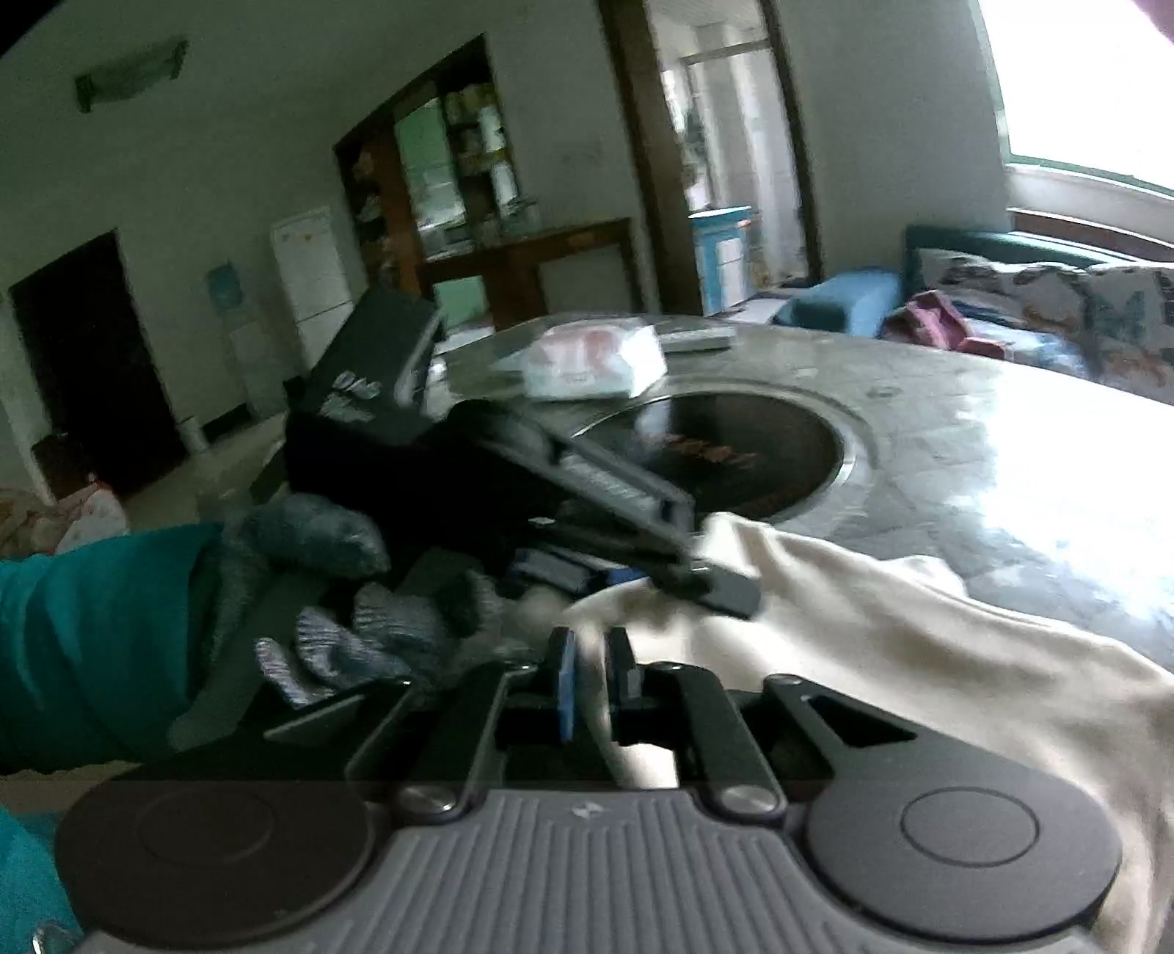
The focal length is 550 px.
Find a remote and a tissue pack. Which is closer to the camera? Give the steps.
Remote: pixel (698, 338), depth ≈ 63.1 cm
Tissue pack: pixel (595, 360), depth ≈ 52.0 cm
Comparison: 52.0 < 63.1
Answer: tissue pack
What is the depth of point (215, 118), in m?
2.920
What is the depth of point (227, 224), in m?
3.389
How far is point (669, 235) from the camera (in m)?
2.314
